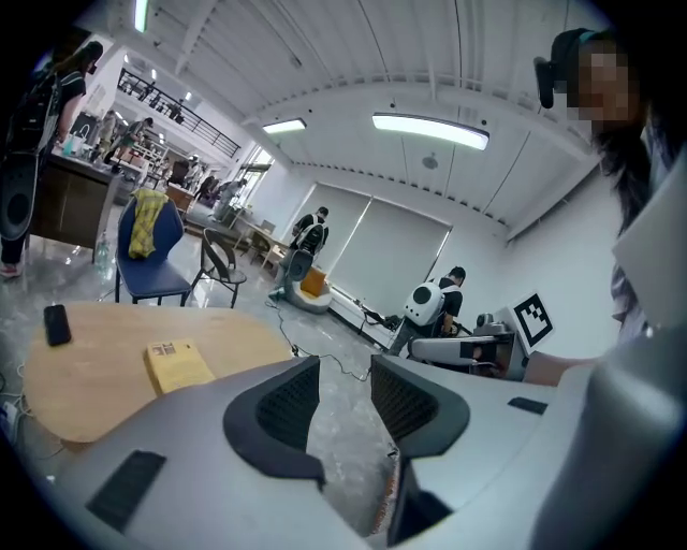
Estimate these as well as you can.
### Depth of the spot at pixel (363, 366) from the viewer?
1.83 m

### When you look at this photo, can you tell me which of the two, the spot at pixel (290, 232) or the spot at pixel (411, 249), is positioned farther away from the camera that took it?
the spot at pixel (290, 232)

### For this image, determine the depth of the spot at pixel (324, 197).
3.52 m

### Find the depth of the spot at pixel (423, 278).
2.62 m

